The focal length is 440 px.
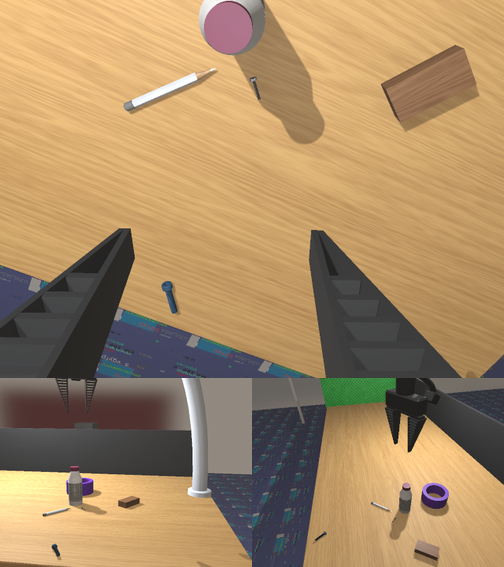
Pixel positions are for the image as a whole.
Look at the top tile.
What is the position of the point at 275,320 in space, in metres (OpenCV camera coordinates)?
(0.030, 0.166, 0.553)

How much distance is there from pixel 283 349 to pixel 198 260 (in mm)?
175

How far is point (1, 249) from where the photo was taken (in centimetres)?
51.1

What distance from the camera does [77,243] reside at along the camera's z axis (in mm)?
505

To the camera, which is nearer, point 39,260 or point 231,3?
point 231,3

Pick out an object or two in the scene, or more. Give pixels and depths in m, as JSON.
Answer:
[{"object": "pencil", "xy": [165, 90], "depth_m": 0.415}, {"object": "bottle", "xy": [232, 24], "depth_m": 0.271}, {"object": "block", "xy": [429, 83], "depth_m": 0.395}, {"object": "bolt", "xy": [254, 81], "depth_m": 0.412}]

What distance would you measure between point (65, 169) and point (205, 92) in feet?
0.569

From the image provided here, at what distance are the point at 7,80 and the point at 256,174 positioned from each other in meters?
0.258

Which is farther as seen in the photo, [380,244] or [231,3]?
[380,244]

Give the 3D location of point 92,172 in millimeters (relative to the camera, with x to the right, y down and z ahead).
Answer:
(-168, -18, 464)

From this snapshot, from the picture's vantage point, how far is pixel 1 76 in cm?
42.0

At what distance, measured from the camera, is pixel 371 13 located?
38.8 cm

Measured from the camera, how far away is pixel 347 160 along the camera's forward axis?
0.452 m

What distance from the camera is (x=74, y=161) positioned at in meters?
0.458

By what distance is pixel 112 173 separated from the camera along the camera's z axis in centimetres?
46.4

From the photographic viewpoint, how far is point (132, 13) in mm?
392

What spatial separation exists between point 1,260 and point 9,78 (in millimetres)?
223

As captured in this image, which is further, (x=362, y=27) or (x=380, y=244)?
(x=380, y=244)
